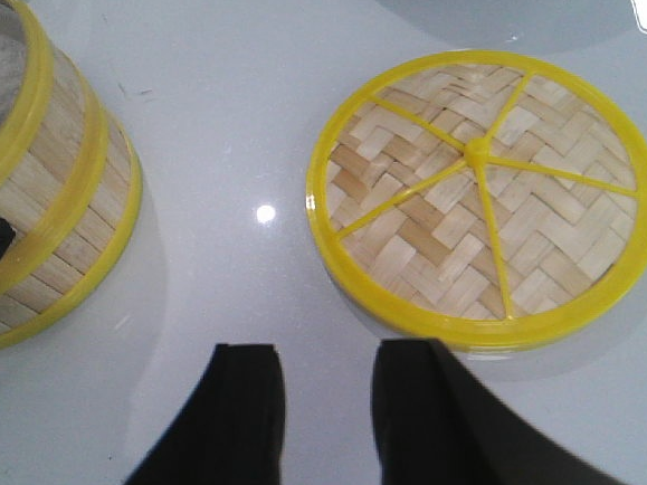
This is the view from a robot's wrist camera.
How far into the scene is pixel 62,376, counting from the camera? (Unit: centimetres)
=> ~35.5 centimetres
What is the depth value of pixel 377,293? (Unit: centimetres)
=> ~33.2 centimetres
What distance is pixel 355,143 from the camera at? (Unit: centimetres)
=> ~37.7 centimetres
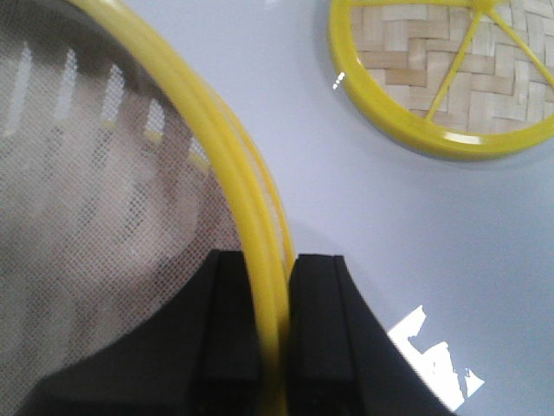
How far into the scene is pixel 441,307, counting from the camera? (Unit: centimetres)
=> ~29.5 centimetres
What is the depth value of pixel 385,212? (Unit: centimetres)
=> ~31.2 centimetres
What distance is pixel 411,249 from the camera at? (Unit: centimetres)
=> ~30.5 centimetres
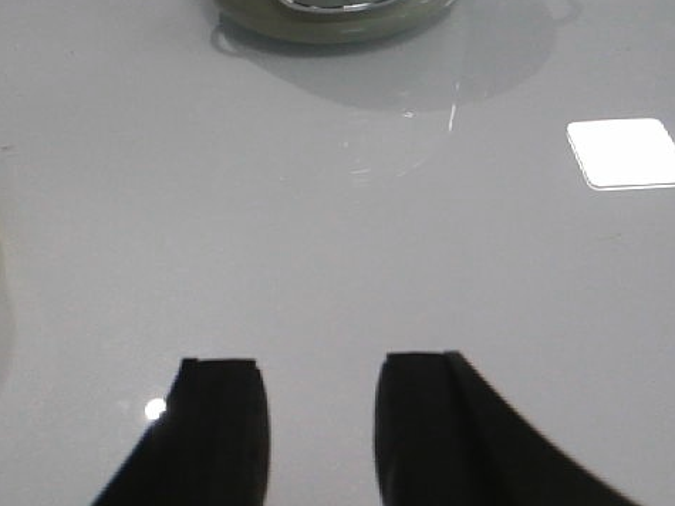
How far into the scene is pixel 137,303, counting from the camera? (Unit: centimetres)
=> ~40.6 centimetres
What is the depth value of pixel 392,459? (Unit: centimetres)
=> ~9.6 centimetres
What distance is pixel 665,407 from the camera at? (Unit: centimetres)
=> ~35.6 centimetres
